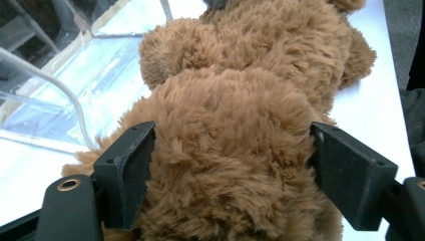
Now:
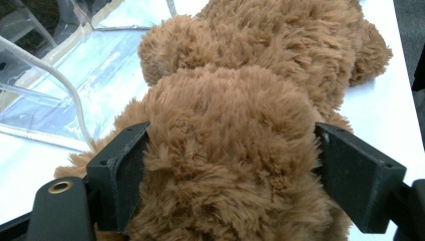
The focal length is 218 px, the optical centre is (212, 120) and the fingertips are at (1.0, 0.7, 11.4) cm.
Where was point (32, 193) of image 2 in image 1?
[41, 190]
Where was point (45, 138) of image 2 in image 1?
[49, 143]
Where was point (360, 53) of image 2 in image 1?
[346, 60]
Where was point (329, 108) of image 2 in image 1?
[322, 111]
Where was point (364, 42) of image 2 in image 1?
[349, 49]
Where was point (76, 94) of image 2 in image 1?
[77, 102]
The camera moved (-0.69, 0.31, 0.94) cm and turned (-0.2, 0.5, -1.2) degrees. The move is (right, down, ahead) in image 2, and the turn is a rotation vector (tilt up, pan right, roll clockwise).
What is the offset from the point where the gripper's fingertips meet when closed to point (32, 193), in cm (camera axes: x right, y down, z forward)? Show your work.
Same point in image 1: (41, 190)
Lens distortion: small
With the camera's turn undone = (41, 190) rotated by (0.2, -0.5, 1.2) degrees = (37, 186)
Disparity in y = 186 - 193 = -7 px, too small to triangulate
Estimated depth ≈ 22.8 cm
Right of the camera ≈ -19.0 cm
Down from the camera ≈ 7.7 cm
From the fingertips = (right, down, depth) - fingertips = (-19.0, 7.7, 22.8) - (1.0, 0.7, 11.4) = (-20.0, 7.0, 11.4) cm
If I closed now, would that point be between the fingertips? no
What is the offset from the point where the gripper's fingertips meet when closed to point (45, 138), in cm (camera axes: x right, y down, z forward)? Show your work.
Same point in image 1: (49, 143)
Lens distortion: small
With the camera's turn undone = (49, 143) rotated by (0.2, -0.5, 1.2) degrees = (46, 139)
Disparity in x = 46 - 45 = 1 px, too small to triangulate
Estimated depth ≈ 27.0 cm
Right of the camera ≈ -20.9 cm
Down from the camera ≈ 2.2 cm
From the fingertips = (right, down, depth) - fingertips = (-20.9, 2.2, 27.0) - (1.0, 0.7, 11.4) = (-21.9, 1.5, 15.6) cm
If I closed now, would that point be between the fingertips? no
